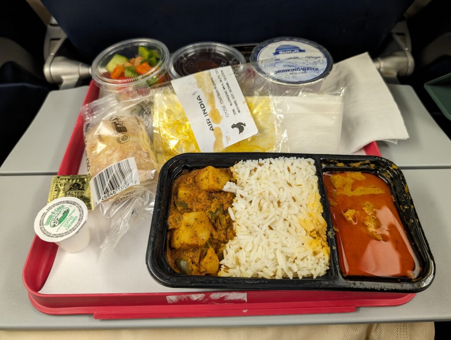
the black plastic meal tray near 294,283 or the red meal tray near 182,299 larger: the red meal tray
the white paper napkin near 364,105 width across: 112 millimetres
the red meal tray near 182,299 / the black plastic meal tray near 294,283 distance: 87 millimetres
